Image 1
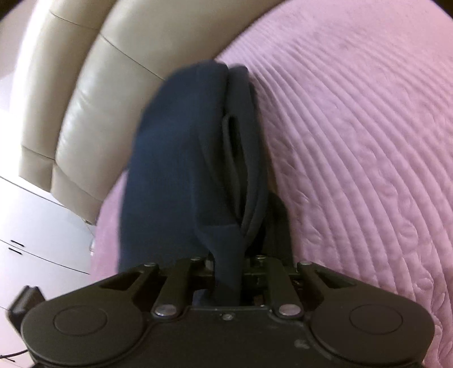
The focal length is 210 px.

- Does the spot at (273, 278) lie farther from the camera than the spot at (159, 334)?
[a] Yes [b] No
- [a]
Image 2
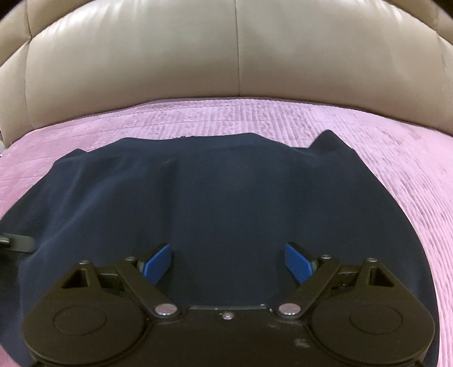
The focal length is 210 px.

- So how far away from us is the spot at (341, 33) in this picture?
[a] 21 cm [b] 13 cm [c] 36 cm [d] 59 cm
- [c]
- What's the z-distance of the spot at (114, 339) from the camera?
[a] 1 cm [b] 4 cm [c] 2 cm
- [b]
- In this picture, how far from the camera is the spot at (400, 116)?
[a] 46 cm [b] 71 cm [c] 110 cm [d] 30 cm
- [a]
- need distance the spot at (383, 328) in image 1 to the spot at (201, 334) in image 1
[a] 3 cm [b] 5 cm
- [b]
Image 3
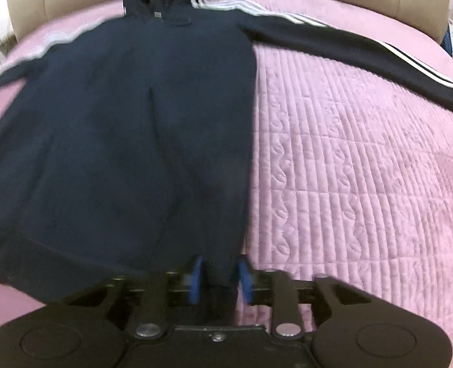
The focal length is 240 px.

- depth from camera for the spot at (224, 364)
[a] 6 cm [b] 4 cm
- [b]
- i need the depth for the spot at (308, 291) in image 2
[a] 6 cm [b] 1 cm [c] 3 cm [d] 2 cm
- [a]
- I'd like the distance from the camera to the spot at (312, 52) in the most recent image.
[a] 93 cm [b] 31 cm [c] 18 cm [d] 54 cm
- [b]
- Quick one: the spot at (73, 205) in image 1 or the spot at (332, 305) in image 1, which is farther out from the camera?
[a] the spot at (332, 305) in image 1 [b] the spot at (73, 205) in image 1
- [b]
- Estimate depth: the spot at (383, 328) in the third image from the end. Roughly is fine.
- 4 cm
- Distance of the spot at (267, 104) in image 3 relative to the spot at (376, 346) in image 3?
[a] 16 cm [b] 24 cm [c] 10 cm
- [b]
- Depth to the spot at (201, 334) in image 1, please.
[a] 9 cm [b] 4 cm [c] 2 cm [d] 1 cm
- [b]
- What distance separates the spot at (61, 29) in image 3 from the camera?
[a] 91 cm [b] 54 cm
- [b]
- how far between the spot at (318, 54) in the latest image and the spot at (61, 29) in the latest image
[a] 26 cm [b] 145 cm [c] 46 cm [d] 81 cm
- [d]
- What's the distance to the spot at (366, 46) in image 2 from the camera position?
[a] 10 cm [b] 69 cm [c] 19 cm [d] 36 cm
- [d]
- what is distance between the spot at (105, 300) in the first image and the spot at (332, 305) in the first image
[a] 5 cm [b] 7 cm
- [b]
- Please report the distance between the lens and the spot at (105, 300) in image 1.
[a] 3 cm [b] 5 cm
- [b]
